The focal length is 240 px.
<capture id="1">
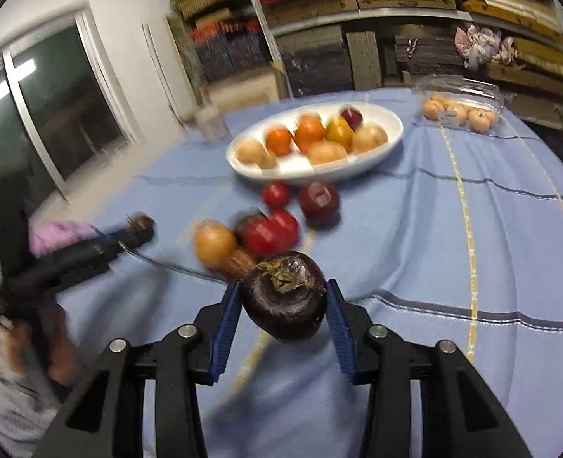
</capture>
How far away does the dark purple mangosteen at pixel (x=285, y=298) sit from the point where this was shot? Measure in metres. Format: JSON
{"estimate_m": 0.103}

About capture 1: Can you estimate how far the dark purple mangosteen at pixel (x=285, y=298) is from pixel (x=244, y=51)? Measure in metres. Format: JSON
{"estimate_m": 1.680}

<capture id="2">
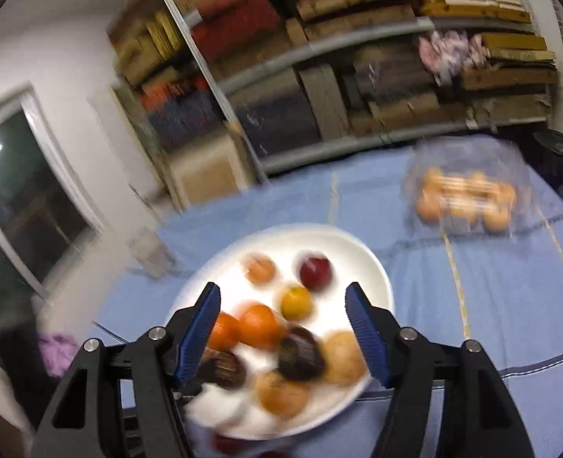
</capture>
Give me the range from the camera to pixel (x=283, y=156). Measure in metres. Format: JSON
{"estimate_m": 1.305}

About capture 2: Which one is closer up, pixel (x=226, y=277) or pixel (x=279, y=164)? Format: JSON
{"estimate": "pixel (x=226, y=277)"}

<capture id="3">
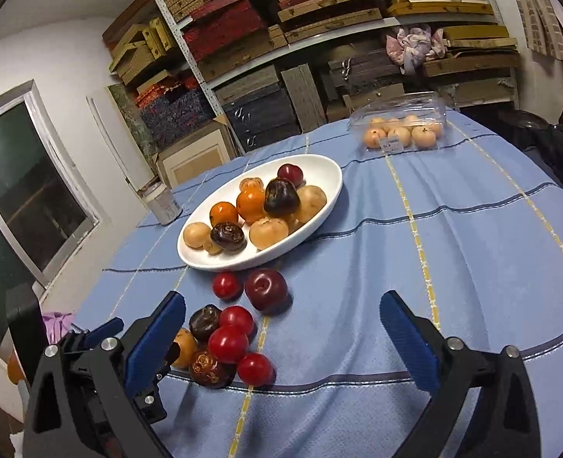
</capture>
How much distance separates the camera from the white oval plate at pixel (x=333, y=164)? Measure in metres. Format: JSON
{"estimate_m": 0.323}

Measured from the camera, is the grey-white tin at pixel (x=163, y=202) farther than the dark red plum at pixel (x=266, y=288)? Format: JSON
{"estimate": true}

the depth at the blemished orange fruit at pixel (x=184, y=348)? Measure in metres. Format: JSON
{"estimate_m": 0.186}

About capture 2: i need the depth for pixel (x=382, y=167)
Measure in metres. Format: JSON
{"estimate_m": 0.404}

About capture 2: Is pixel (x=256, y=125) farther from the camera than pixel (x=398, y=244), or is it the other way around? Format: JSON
{"estimate": "pixel (x=256, y=125)"}

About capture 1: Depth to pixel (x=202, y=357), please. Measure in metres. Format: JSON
{"estimate_m": 0.065}

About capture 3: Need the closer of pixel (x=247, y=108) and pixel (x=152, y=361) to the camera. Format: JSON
{"estimate": "pixel (x=152, y=361)"}

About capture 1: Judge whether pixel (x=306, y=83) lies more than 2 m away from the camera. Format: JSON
{"estimate": false}

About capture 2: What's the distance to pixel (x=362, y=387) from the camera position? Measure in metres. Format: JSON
{"estimate_m": 0.135}

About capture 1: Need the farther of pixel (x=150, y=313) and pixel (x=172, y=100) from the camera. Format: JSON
{"estimate": "pixel (x=172, y=100)"}

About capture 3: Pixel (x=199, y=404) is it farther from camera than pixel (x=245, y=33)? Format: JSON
{"estimate": false}

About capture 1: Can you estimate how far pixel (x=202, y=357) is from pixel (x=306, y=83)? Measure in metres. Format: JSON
{"estimate_m": 1.506}

